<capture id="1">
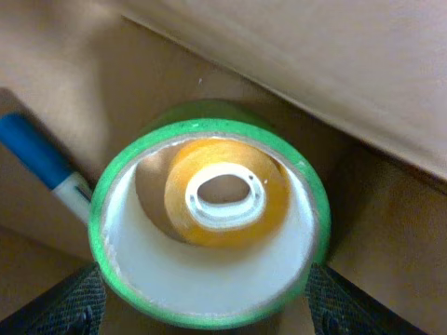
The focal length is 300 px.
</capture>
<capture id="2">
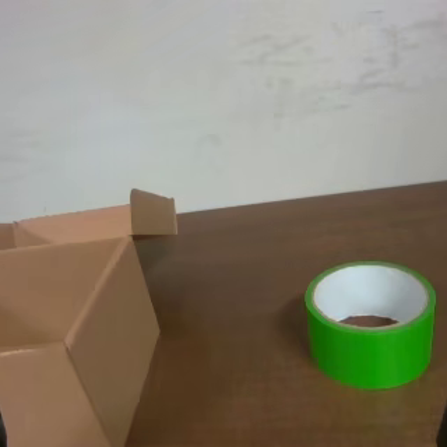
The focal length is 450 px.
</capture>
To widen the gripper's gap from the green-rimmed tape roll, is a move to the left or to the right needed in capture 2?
left
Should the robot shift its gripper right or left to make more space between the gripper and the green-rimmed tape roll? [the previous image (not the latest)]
right
